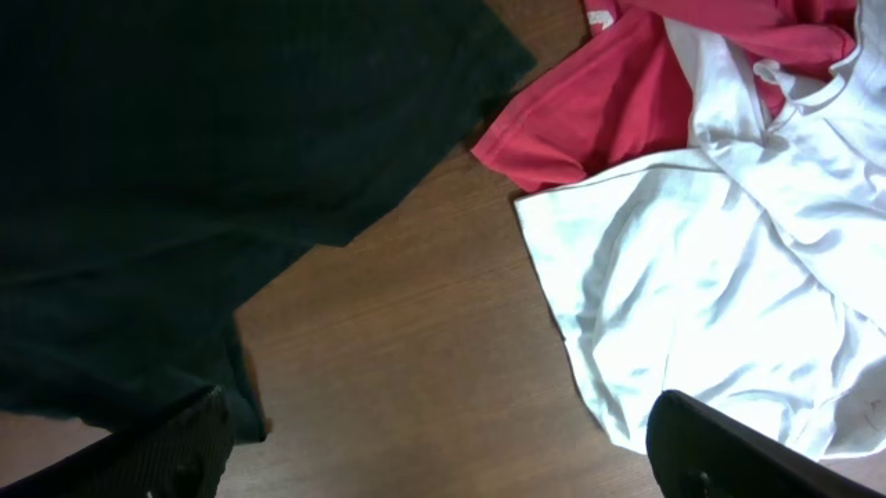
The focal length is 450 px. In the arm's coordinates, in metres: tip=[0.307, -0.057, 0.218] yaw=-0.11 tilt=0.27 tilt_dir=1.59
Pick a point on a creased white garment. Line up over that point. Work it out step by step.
Creased white garment: at (709, 251)
Where the gripper would land: (452, 246)
Offset right in the picture ≈ 0.169 m
Offset up in the picture ≈ 0.002 m
Picture right, in the arm's axes = (cos(yaw), sin(yaw)) = (cos(-0.11), sin(-0.11)) = (0.994, -0.110)
Picture up, in the arm's axes = (-sin(yaw), cos(yaw)) = (0.110, 0.994)
Move = offset right × picture right + offset up × picture up = 0.169 × (0.994, -0.110) + 0.002 × (0.110, 0.994) = (0.168, -0.017) m
Target = tip + move = (0.307, -0.057) + (0.168, -0.017) = (0.475, -0.074) m
Distance to move = √(0.168² + (-0.017)²) = 0.169 m
Lined up to begin with (within 0.02 m)? 0.169 ≥ 0.02, so no
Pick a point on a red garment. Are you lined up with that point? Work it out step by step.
Red garment: at (601, 112)
Where the gripper would land: (452, 246)
Offset right in the picture ≈ 0.098 m
Offset up in the picture ≈ 0.091 m
Picture right, in the arm's axes = (cos(yaw), sin(yaw)) = (cos(-0.11), sin(-0.11)) = (0.994, -0.110)
Picture up, in the arm's axes = (-sin(yaw), cos(yaw)) = (0.110, 0.994)
Move = offset right × picture right + offset up × picture up = 0.098 × (0.994, -0.110) + 0.091 × (0.110, 0.994) = (0.107, 0.080) m
Target = tip + move = (0.307, -0.057) + (0.107, 0.080) = (0.414, 0.023) m
Distance to move = √(0.107² + 0.080²) = 0.134 m
Lined up (within 0.02 m)? 0.134 ≥ 0.02, so no
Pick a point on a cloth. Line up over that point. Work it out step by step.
Cloth: at (229, 125)
Where the gripper would land: (452, 246)
Offset right in the picture ≈ -0.157 m
Offset up in the picture ≈ 0.085 m
Picture right, in the arm's axes = (cos(yaw), sin(yaw)) = (cos(-0.11), sin(-0.11)) = (0.994, -0.110)
Picture up, in the arm's axes = (-sin(yaw), cos(yaw)) = (0.110, 0.994)
Move = offset right × picture right + offset up × picture up = -0.157 × (0.994, -0.110) + 0.085 × (0.110, 0.994) = (-0.147, 0.102) m
Target = tip + move = (0.307, -0.057) + (-0.147, 0.102) = (0.160, 0.045) m
Distance to move = √((-0.147)² + 0.102²) = 0.179 m
Lined up to begin with (within 0.02 m)? 0.179 ≥ 0.02, so no
